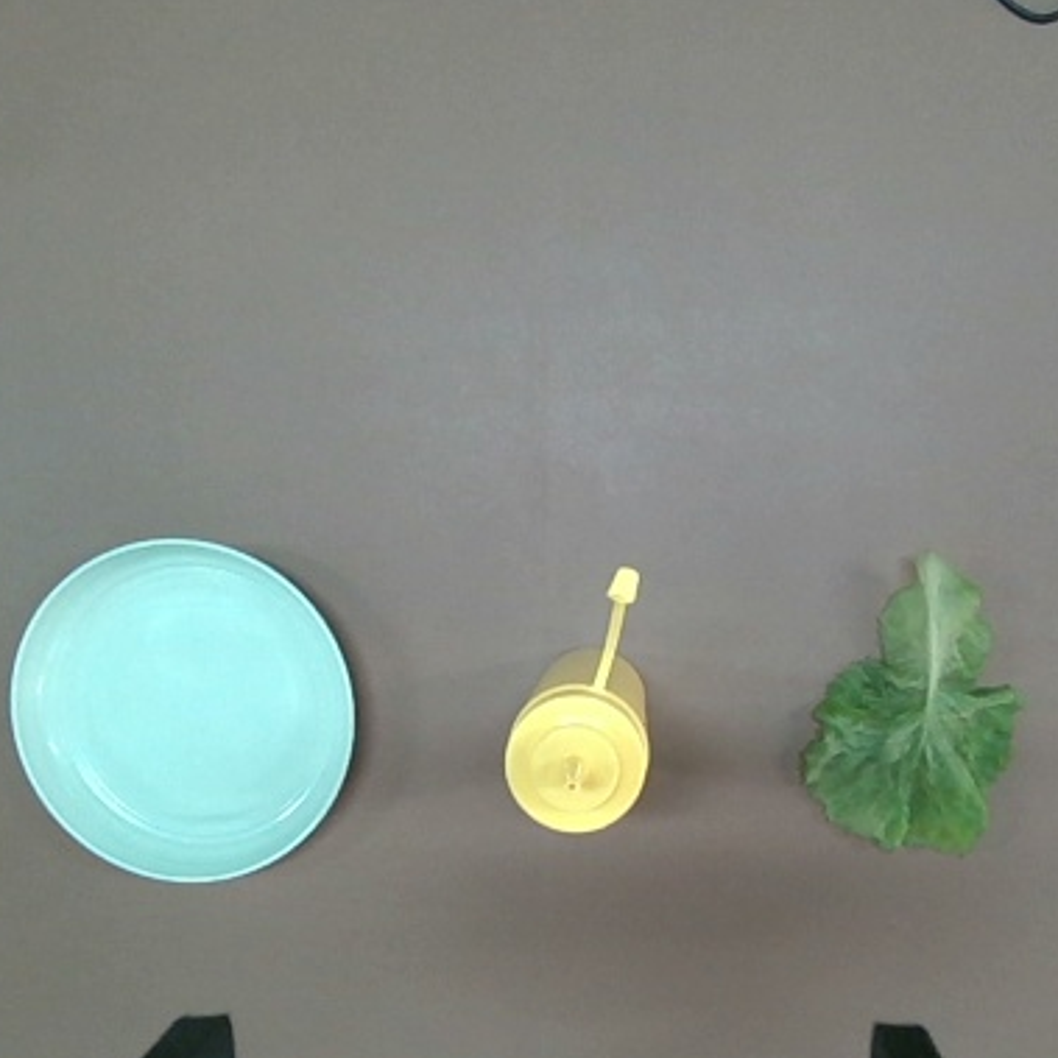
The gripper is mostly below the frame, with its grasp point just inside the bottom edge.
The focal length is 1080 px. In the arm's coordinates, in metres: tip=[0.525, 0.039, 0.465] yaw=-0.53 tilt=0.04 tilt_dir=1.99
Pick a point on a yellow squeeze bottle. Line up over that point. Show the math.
Yellow squeeze bottle: at (576, 757)
Going straight down, the gripper lands at: (625, 731)
Error right in the picture ≈ -0.021 m
Error up in the picture ≈ -0.010 m
Picture right, in the arm's axes = (cos(yaw), sin(yaw)) = (cos(-0.53), sin(-0.53)) = (0.863, -0.506)
Picture up, in the arm's axes = (-sin(yaw), cos(yaw)) = (0.506, 0.863)
Move = error right · picture right + error up · picture up = -0.021 · (0.863, -0.506) + (-0.010) · (0.506, 0.863) = (-0.023, 0.002) m
Goal = tip + move = (0.525, 0.039) + (-0.023, 0.002) = (0.502, 0.041) m
Distance to move = √((-0.023)² + 0.002²) = 0.023 m
Lined up before the move (within 0.02 m)? 0.023 ≥ 0.02, so no
